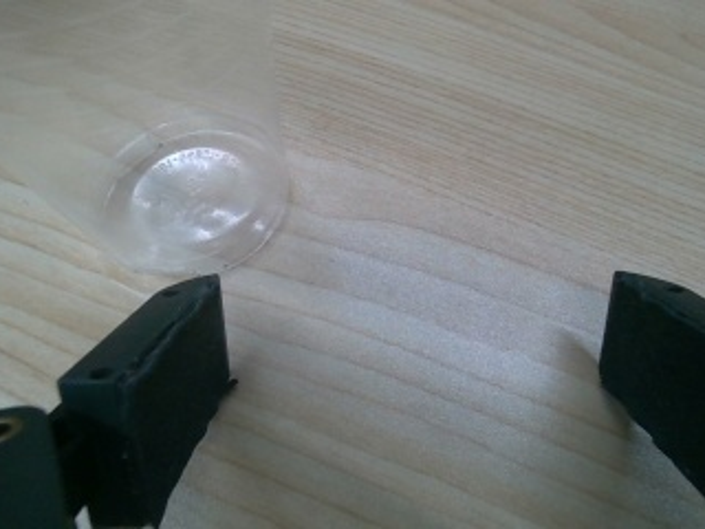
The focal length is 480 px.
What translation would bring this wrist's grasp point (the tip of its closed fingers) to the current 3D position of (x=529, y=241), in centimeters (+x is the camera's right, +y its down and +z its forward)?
(3.1, -1.4, 0.5)

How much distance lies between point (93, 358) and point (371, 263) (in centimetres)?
6.5

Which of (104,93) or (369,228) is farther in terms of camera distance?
(104,93)

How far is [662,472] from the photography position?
0.298ft

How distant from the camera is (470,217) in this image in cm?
12.1

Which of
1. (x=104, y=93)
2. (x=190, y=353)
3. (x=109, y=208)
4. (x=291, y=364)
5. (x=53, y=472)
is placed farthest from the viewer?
(x=104, y=93)

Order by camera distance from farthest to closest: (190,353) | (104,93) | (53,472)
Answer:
(104,93) → (190,353) → (53,472)

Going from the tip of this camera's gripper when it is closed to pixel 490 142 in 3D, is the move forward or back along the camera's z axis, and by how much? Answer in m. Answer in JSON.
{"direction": "forward", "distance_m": 0.021}

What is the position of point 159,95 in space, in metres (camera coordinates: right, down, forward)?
(-0.057, -0.050, 0.145)

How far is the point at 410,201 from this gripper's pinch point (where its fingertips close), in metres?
0.028

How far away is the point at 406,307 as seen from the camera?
10.9 centimetres

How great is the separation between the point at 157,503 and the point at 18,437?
0.020 meters

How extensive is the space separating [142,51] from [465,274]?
0.410 feet

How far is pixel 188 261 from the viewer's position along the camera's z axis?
11.6 centimetres

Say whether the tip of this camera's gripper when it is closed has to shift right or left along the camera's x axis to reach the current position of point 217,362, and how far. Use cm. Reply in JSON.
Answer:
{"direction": "left", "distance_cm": 3.8}

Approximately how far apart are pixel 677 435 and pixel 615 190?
0.072m

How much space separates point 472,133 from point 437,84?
2.2 cm

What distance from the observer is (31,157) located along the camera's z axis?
0.441 feet

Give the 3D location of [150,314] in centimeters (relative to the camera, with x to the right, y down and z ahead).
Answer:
(-3.1, 0.8, 7.5)

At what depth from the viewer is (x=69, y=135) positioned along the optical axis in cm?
13.8

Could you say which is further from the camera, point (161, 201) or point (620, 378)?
point (161, 201)

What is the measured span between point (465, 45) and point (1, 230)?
143 millimetres

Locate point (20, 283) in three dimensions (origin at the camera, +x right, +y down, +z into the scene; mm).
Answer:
(-78, 4, 115)

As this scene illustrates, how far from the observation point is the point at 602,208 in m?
0.121

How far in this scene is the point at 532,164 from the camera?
0.422ft

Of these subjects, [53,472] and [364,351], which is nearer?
[53,472]

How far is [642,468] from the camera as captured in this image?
91 millimetres
